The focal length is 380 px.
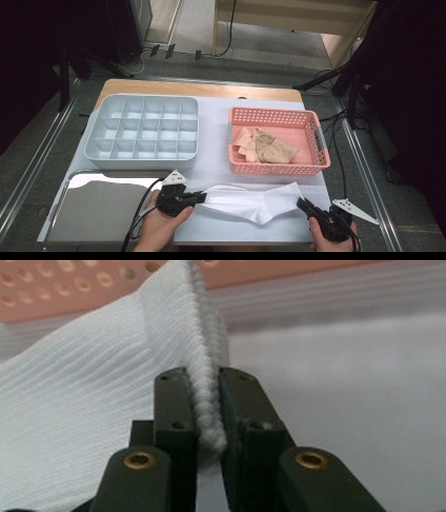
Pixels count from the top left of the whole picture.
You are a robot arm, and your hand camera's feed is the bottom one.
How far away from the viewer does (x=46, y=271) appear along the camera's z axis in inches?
7.81

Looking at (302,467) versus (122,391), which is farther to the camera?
(122,391)

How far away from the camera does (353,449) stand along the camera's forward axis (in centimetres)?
13.6

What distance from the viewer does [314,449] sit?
0.076 m

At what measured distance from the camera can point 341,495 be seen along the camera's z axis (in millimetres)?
64

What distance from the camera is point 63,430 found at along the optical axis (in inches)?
6.31

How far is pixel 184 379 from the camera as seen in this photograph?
10.4 centimetres

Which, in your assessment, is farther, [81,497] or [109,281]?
[109,281]

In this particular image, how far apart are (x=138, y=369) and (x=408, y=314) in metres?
0.107

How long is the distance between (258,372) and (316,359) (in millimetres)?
23

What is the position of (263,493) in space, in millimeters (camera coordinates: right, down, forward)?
(8, 22, 79)

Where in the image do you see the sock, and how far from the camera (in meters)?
(90, 387), 0.161 meters

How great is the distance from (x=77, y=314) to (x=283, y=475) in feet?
0.645

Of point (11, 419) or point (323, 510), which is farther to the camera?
point (11, 419)

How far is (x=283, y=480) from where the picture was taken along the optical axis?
0.231 feet

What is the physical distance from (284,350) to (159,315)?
54mm

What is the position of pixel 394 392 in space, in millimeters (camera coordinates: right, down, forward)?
(59, 2, 142)

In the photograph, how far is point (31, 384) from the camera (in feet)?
0.554
